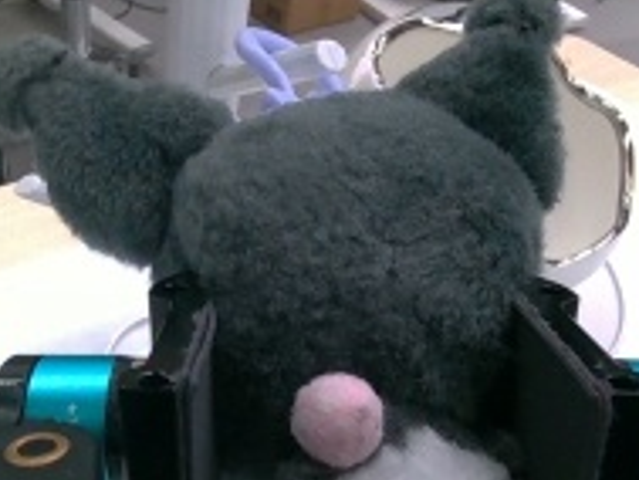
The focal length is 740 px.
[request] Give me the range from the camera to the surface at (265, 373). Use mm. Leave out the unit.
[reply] 84
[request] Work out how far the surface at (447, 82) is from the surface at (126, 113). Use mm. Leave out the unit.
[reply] 44
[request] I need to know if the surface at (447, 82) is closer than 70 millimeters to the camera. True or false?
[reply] False.
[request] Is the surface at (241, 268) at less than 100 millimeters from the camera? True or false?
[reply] True.
